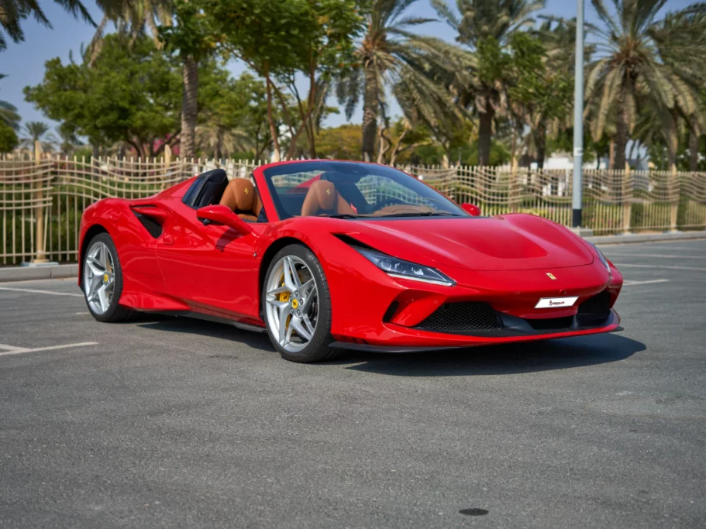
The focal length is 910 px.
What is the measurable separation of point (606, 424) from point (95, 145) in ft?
189

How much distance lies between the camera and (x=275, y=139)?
2871 cm

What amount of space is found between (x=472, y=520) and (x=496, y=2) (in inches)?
1472

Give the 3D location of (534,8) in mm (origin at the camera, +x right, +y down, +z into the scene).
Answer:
(7973, -11280, 40039)

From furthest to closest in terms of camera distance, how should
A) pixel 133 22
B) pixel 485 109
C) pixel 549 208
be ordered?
pixel 485 109 > pixel 133 22 > pixel 549 208

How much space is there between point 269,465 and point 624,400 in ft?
6.48

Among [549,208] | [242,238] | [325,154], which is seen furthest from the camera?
[325,154]

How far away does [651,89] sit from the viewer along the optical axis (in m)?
33.3

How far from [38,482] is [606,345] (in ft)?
13.5

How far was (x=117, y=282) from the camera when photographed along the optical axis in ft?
24.0

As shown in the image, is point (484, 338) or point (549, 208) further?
point (549, 208)

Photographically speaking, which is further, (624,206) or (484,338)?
(624,206)

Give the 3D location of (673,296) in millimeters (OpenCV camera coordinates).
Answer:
(3339, 332, 9519)

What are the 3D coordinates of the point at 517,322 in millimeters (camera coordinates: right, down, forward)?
(921, 326, 5102)

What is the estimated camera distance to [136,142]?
58.2m

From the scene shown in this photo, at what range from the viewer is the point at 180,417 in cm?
428

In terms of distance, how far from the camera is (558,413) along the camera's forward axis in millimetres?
4247

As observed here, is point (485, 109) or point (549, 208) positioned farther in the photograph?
point (485, 109)

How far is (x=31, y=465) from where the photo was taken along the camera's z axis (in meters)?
3.50

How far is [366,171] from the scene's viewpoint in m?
6.66

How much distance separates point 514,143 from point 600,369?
142 feet

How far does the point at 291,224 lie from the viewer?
565 cm

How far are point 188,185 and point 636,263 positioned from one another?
9.84m
